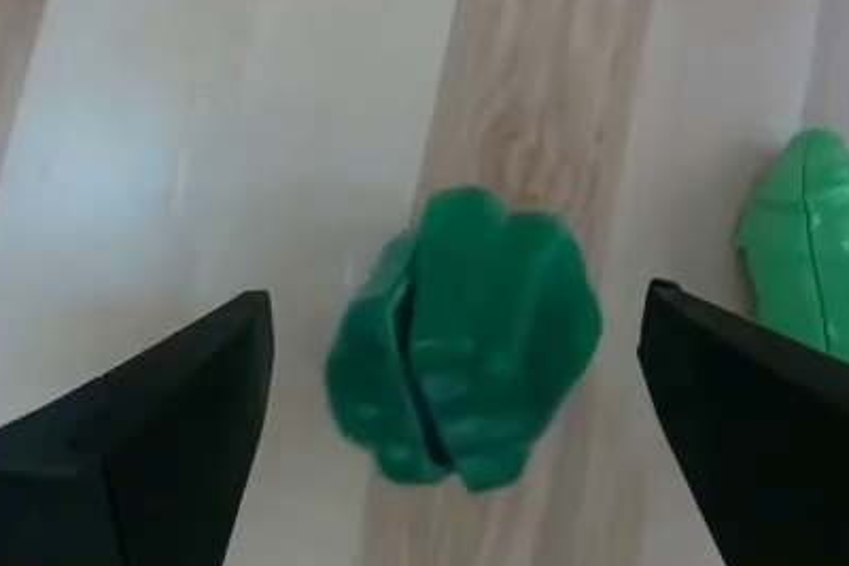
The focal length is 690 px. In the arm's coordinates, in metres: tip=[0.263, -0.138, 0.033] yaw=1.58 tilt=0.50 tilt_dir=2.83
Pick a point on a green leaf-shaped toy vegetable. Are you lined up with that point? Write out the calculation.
Green leaf-shaped toy vegetable: pixel (470, 329)
Where the gripper would land: (452, 317)
Gap right in the image ≈ 0.003 m
Gap up in the image ≈ -0.002 m
Image right, in the arm's axes = (cos(yaw), sin(yaw)) = (cos(1.58), sin(1.58)) = (-0.009, 1.000)
Image up, in the arm's axes = (-sin(yaw), cos(yaw)) = (-1.000, -0.009)
Move = gap right * image right + gap up * image up = 0.003 * (-0.009, 1.000) + (-0.002) * (-1.000, -0.009) = (0.002, 0.003) m
Target = tip + move = (0.263, -0.138) + (0.002, 0.003) = (0.265, -0.135) m
Length of the move = sqrt(0.002^2 + 0.003^2) = 0.004 m
Lined up (within 0.02 m)? 0.004 < 0.02, so yes
